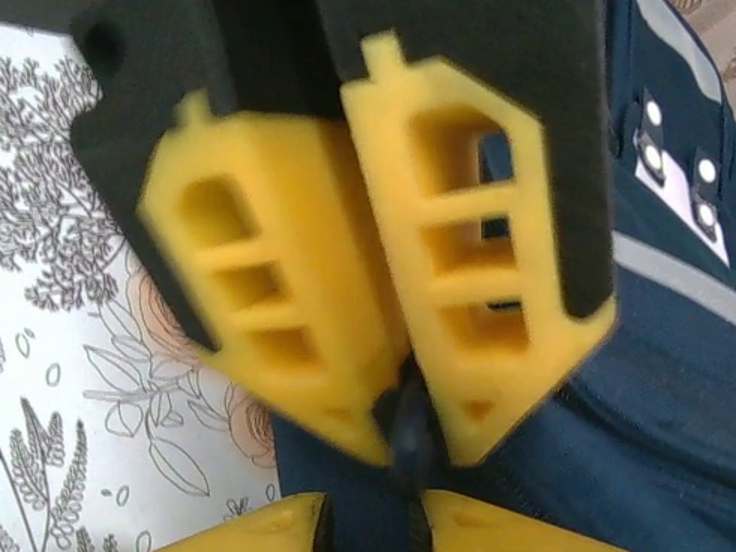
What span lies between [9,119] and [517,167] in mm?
163

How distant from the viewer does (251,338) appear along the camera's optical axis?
0.277 feet

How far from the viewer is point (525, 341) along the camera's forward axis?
7.3 centimetres

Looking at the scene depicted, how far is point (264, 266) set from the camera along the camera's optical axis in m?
0.082

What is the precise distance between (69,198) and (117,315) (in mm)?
37

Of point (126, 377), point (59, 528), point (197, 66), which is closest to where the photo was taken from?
point (197, 66)

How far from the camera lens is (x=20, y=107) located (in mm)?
170

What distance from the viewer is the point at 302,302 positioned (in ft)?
0.251

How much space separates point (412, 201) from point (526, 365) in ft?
0.085

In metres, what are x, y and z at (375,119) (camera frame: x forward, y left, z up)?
(0.060, -0.001, 0.016)

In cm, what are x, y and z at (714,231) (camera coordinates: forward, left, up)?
(34.4, -20.4, 2.6)

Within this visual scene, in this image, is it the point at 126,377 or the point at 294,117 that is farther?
the point at 126,377

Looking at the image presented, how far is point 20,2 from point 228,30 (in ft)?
0.093

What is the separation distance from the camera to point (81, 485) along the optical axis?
13.7 cm

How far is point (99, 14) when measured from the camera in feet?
0.221

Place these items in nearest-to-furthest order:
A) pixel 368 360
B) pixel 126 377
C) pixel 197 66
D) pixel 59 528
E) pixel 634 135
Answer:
pixel 197 66, pixel 368 360, pixel 59 528, pixel 126 377, pixel 634 135

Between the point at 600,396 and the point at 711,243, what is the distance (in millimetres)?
268

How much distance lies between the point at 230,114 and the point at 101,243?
12.0 cm

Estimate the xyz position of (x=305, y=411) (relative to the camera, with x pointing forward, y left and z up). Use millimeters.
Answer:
(90, 10, -21)

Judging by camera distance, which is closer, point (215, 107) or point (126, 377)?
point (215, 107)

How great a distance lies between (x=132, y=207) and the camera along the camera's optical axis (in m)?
0.075

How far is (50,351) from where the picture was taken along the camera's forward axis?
0.146 m
